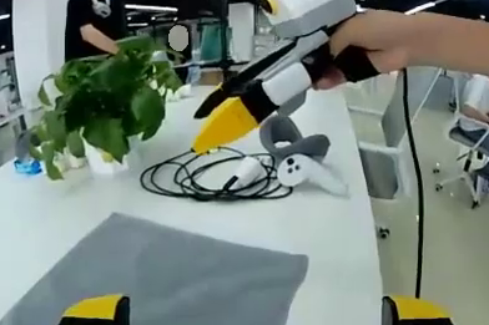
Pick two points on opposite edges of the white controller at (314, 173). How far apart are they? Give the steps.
Real span ≈ 11.0 cm
Opposite edges: (279, 167), (338, 178)
Span in the image = √((338 - 279)² + (178 - 167)²) = 60 px
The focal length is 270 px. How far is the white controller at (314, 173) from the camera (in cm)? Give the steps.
Distance from the camera = focal length × real span / span in the image = 270 × 11.0 / 60 = 49.5 cm
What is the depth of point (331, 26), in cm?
18.8
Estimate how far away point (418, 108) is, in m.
0.814
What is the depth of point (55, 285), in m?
0.257
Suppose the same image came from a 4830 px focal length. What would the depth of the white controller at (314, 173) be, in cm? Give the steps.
Distance from the camera = focal length × real span / span in the image = 4830 × 11.0 / 60 = 885.5 cm
